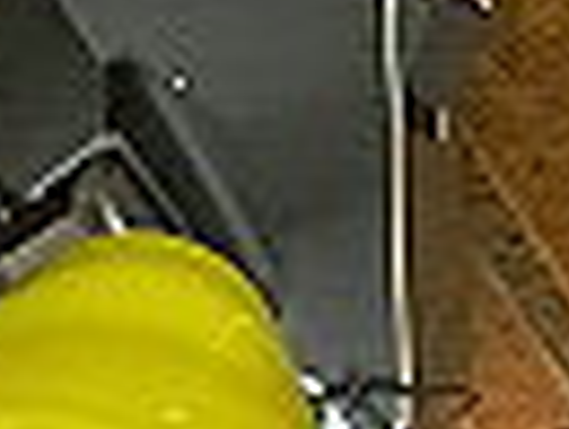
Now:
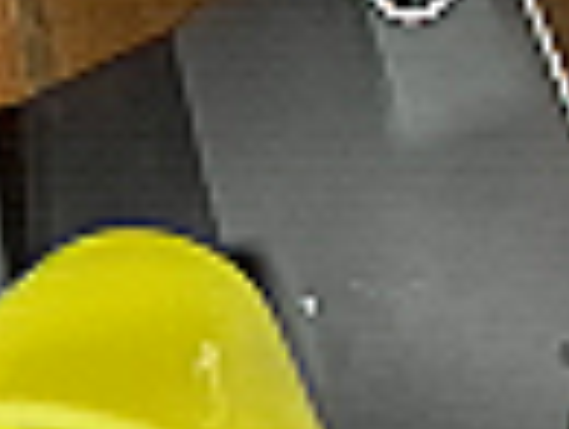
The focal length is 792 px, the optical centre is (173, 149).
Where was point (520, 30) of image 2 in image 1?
out of view
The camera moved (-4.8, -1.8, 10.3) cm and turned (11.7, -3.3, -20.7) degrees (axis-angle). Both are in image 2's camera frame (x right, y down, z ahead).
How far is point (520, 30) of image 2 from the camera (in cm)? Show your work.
In image 1: out of view, so can't triangulate
Depth by eye: about 44.5 cm
